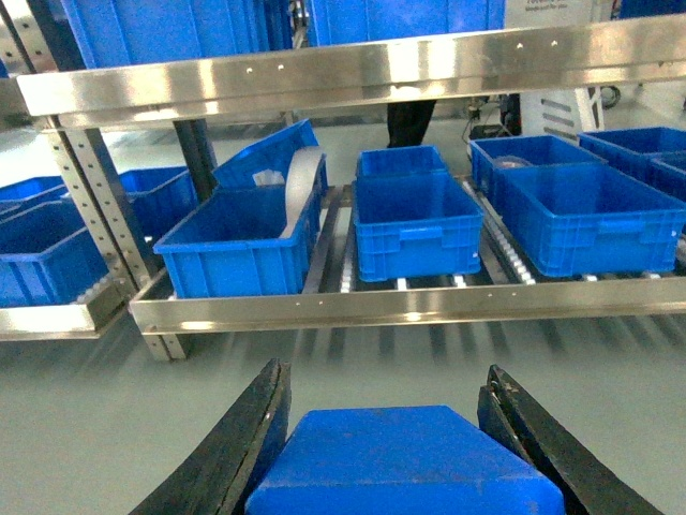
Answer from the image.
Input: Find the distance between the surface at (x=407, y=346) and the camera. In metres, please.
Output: 1.407 m.
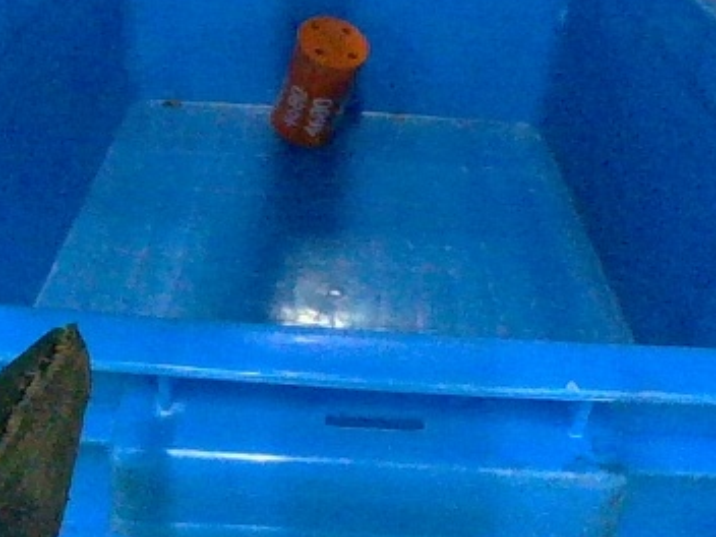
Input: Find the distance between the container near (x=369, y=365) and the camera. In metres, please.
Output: 0.158 m.
